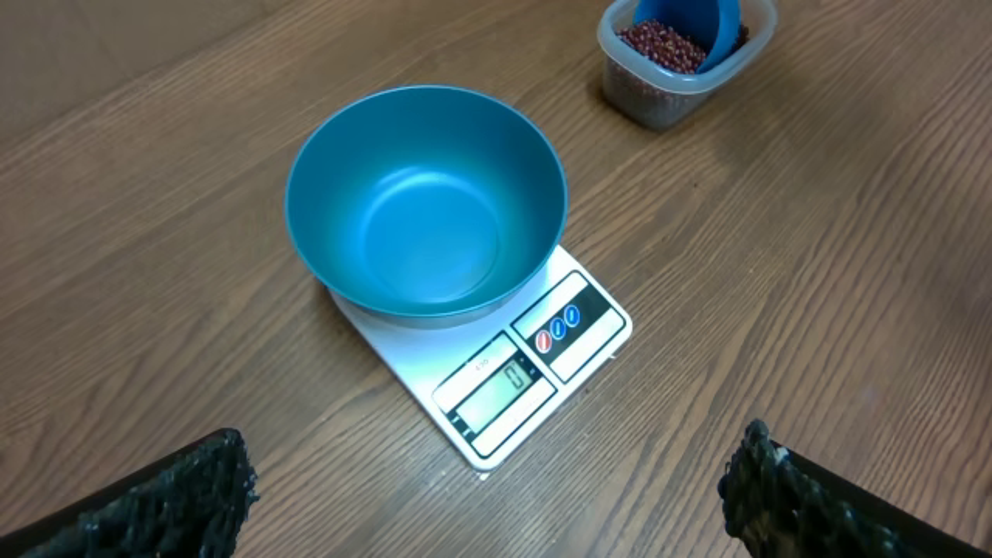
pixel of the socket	not visible
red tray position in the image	not in frame
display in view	true
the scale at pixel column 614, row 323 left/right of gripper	right
